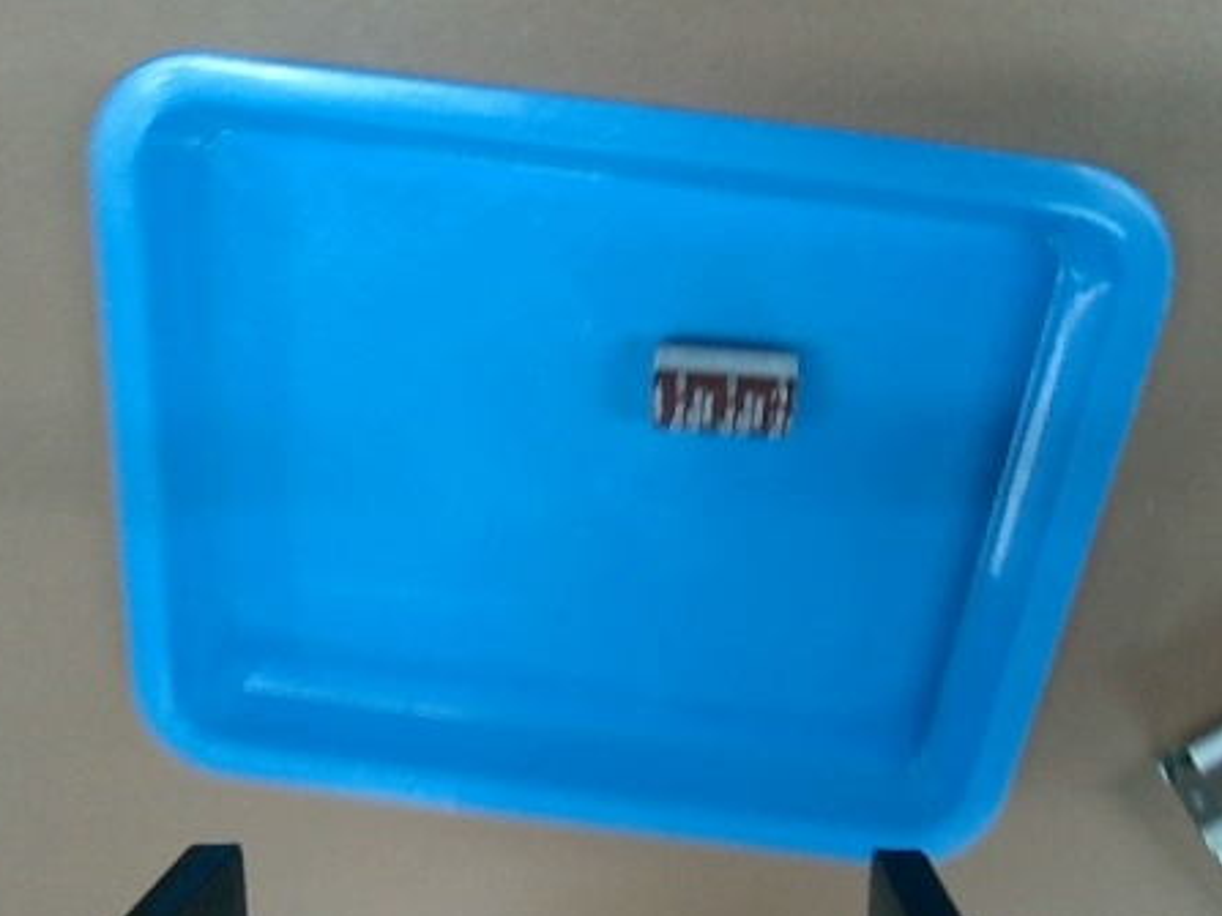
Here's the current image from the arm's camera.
Let's figure out how wide the blue tray at (430, 570) is. Use mm. A rough figure will do.
=> 336 millimeters or so.
Estimate depth: the blue tray at (430, 570). Use mm. A rough figure will do.
=> 406 millimeters from the camera.
